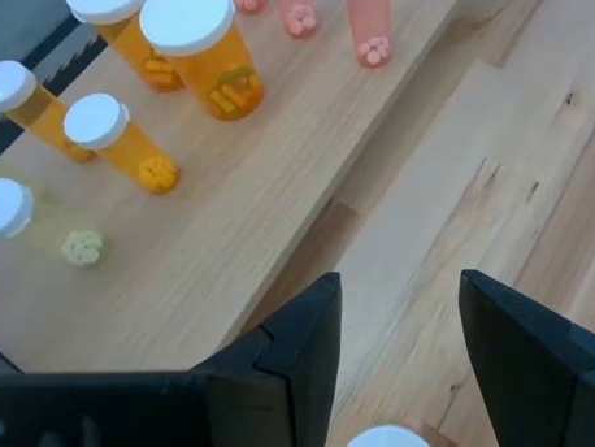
> The yellow medicine bottle at (189, 26) right or left of gripper?
A) left B) right
A
> The slim pink bottle at (376, 17) is fixed in place; which horizontal direction should the yellow medicine bottle at (189, 26) be shifted to reach it?
A) right B) left
A
> Moving forward 86mm, would the gripper's fingertips go farther than the yellow medicine bottle at (189, 26)?
A) No B) Yes
A
> Would moving the gripper ahead by 100mm carry its fingertips past the slim pink bottle at (376, 17)?
A) Yes B) No
B
